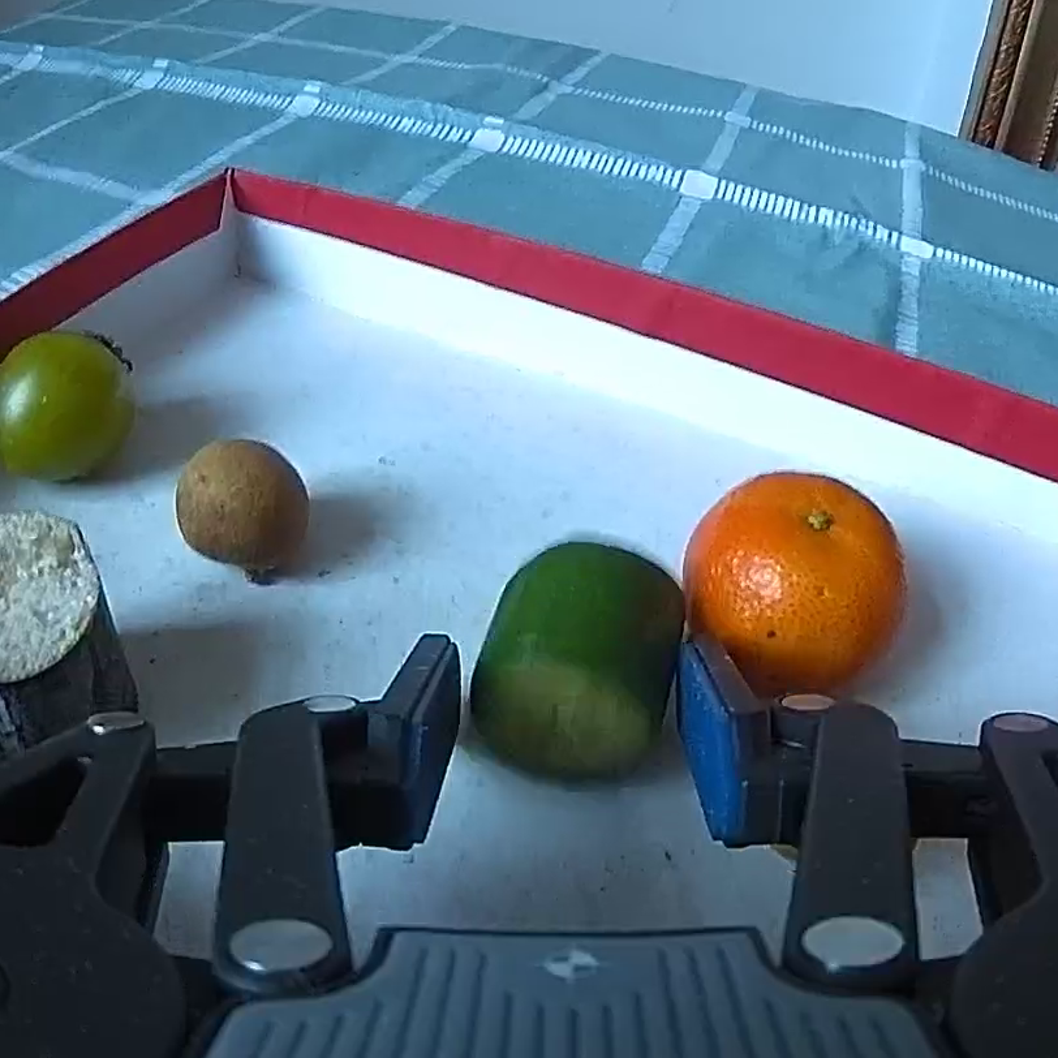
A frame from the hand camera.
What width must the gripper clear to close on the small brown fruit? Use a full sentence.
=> The small brown fruit measures 2.8 centimetres across.
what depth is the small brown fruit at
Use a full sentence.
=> From the look of it, the small brown fruit is 17.6 centimetres from the camera.
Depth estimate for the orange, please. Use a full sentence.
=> The distance from the camera to the orange is 16.6 centimetres.
